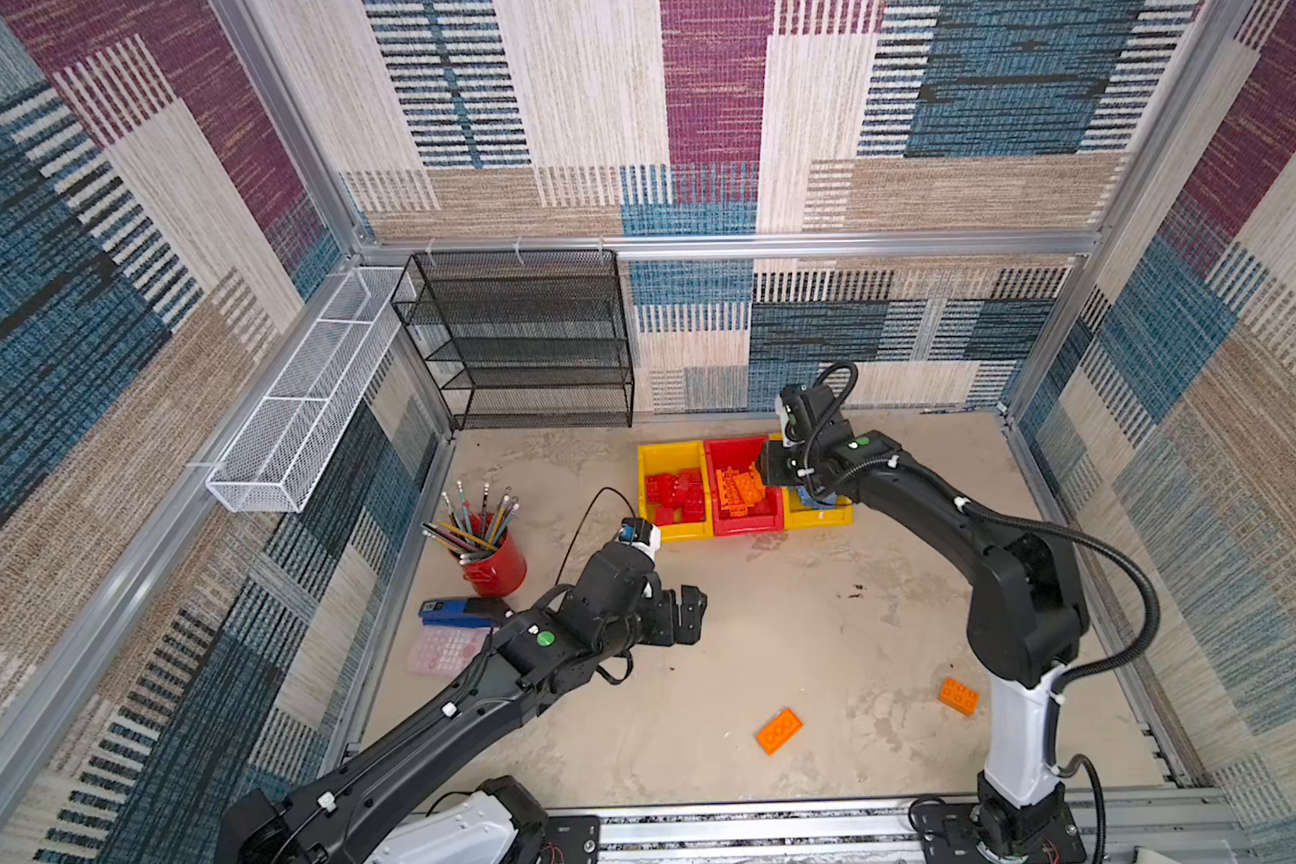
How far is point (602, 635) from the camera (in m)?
0.594
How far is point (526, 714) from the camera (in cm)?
50.7
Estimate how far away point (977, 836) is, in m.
0.744
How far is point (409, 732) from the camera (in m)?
0.465
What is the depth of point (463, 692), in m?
0.495
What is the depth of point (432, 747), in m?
0.460
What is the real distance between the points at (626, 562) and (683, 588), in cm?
13.2
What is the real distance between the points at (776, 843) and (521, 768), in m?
0.355
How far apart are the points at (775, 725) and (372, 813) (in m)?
0.549
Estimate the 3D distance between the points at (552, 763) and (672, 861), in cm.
20.5
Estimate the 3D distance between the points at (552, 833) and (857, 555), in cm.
61.6
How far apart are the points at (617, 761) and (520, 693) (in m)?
0.381
